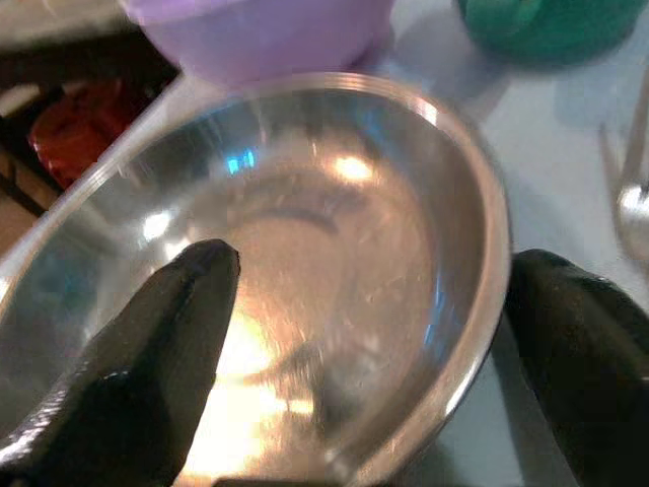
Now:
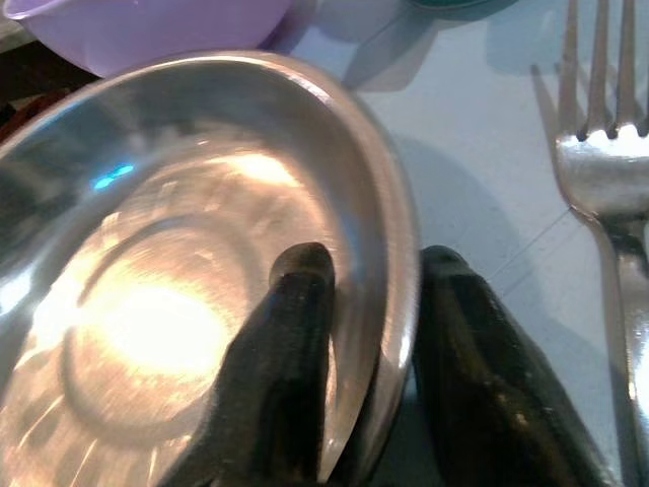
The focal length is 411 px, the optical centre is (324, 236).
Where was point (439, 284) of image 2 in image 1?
on the gripper
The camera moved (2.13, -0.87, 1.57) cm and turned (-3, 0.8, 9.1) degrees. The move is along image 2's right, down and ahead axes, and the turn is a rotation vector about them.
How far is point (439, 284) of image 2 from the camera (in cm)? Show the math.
In image 1: it moves with the camera, so can't triangulate
Depth ≈ 7.9 cm
